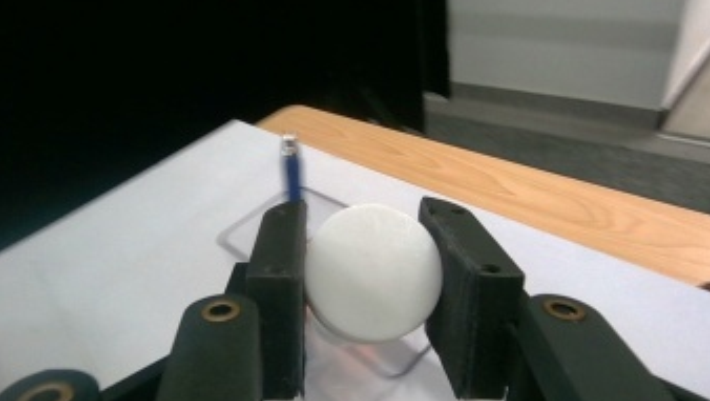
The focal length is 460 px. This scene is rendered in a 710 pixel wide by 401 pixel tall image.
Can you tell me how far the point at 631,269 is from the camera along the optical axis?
0.309 m

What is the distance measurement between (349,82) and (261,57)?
41.5 centimetres

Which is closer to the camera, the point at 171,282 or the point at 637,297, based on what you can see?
the point at 637,297

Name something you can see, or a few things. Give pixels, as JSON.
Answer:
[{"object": "clear box", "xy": [383, 378]}]

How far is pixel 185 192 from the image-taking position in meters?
0.497

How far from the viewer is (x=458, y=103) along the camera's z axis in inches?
78.38

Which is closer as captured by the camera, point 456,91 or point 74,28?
point 74,28

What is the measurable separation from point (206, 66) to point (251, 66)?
0.131 meters

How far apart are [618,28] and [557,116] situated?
0.342 metres

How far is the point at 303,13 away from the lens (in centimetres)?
121.3

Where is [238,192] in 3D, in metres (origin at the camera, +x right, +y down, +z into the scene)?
(-0.124, -0.009, 0.478)

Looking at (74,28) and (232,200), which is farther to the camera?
(74,28)

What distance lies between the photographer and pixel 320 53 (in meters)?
1.309

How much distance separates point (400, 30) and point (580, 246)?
1.148 m

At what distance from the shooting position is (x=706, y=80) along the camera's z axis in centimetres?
169.5

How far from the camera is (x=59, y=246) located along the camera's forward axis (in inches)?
17.84

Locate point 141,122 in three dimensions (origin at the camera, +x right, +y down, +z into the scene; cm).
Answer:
(-44.0, -16.0, 91.5)

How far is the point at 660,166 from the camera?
1.420 meters
